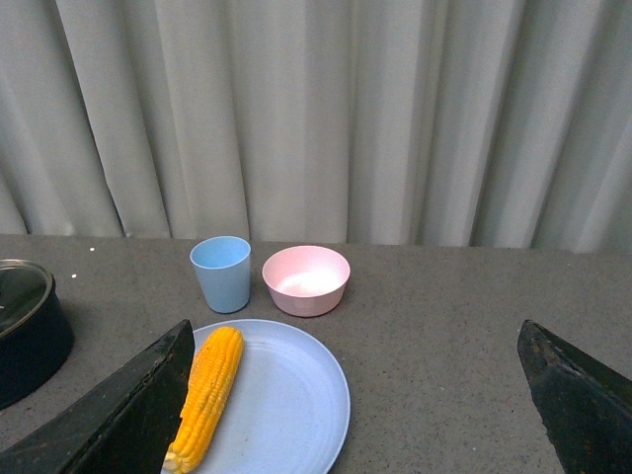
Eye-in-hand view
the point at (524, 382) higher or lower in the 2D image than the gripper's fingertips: lower
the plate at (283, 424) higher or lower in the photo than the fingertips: lower
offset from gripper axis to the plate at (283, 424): left by 40 mm and down by 275 mm
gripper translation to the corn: left by 111 mm, down by 236 mm and forward by 207 mm
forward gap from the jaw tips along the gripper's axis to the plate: 165 mm
